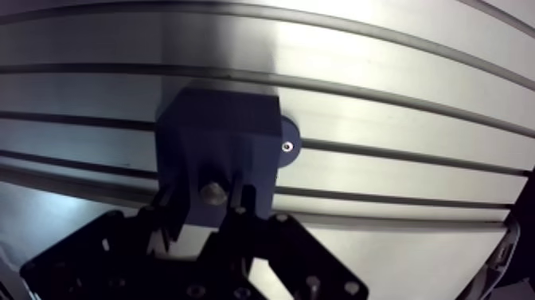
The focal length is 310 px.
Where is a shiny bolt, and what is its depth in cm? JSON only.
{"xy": [212, 191], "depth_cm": 17.8}
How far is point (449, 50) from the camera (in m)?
0.21
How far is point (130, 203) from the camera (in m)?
0.28
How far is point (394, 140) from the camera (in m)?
0.25
